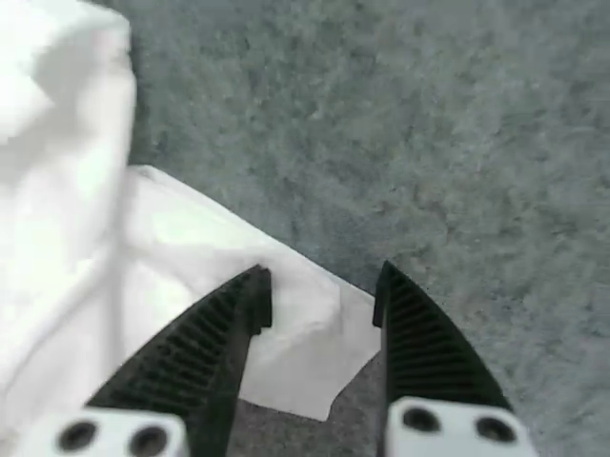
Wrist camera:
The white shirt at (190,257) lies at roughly 5.0 in from the camera.
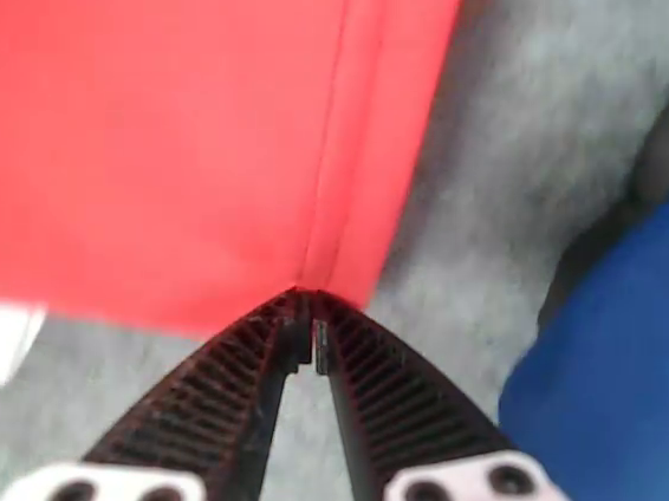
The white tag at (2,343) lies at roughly 6.4 in from the camera.
